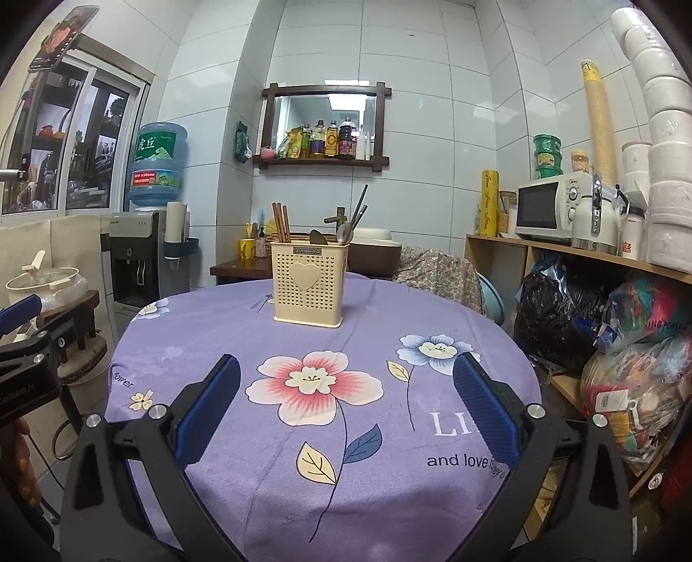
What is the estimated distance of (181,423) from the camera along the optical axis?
0.06 metres

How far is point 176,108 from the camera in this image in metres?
0.99

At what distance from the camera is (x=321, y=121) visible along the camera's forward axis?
1315mm

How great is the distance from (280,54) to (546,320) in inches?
80.61

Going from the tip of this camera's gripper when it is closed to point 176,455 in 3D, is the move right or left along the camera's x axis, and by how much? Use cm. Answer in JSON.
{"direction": "left", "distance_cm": 5.0}

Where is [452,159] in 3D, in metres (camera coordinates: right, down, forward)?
(0.627, -0.708, 1.381)

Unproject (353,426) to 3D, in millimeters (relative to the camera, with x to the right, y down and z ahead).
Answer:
(7, 149, 240)

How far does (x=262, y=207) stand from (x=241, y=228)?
0.20 m

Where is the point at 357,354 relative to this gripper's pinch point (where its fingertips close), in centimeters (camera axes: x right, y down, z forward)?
(1.6, 8.1, 27.0)

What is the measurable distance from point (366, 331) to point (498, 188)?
3.917 ft

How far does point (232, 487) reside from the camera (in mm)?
145

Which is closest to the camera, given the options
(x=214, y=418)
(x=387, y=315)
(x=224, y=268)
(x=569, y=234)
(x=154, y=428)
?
(x=154, y=428)

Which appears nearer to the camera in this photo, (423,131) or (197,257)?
(197,257)

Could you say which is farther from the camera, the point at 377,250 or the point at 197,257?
the point at 197,257

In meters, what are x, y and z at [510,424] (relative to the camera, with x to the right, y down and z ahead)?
(0.050, 0.045, 0.061)

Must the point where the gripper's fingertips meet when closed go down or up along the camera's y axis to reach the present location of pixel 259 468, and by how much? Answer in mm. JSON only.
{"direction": "down", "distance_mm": 122}

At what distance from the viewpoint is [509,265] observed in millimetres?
1243

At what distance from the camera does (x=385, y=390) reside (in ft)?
1.00

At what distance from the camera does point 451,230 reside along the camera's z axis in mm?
1465

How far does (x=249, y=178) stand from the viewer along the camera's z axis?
139.6cm

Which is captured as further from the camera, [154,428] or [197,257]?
[197,257]

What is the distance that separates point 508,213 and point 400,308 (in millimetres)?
971

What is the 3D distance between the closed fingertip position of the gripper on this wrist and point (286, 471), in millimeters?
140

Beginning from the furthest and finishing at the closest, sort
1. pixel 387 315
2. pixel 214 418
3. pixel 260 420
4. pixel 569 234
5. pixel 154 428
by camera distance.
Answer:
pixel 569 234 → pixel 387 315 → pixel 260 420 → pixel 214 418 → pixel 154 428

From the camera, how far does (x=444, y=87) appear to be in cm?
128.0

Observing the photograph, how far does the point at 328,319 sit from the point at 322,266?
102 millimetres

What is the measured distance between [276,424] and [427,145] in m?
1.57
